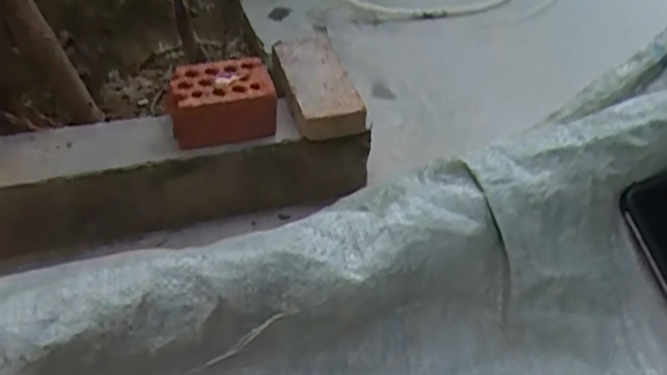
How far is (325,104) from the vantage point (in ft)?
3.392

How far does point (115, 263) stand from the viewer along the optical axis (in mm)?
365

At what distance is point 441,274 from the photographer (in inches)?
15.92

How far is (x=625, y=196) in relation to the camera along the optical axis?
0.432 meters

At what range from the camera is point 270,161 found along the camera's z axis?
3.342ft

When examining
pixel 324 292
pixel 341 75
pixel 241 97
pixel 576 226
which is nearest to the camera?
pixel 324 292

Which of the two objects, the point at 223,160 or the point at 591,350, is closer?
the point at 591,350

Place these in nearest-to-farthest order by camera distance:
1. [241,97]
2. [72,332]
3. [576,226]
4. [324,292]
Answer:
[72,332] → [324,292] → [576,226] → [241,97]

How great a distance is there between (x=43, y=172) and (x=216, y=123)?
0.903 ft

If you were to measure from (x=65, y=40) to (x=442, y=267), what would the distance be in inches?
35.07

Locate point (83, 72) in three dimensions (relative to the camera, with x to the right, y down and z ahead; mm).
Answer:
(-441, -203, 1145)

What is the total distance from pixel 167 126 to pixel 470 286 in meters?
0.651

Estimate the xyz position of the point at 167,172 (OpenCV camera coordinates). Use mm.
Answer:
(-246, -23, 960)

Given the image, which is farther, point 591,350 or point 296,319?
point 591,350

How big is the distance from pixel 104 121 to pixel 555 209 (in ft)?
2.465

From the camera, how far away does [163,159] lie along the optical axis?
968 millimetres

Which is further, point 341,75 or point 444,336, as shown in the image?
point 341,75

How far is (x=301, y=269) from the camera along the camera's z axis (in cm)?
37.6

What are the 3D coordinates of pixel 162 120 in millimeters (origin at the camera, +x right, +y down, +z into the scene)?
(-252, -99, 958)

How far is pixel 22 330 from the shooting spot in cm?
32.6

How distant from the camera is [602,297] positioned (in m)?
0.432

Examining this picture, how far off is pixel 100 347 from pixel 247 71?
716mm

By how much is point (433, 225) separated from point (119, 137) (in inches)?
26.68
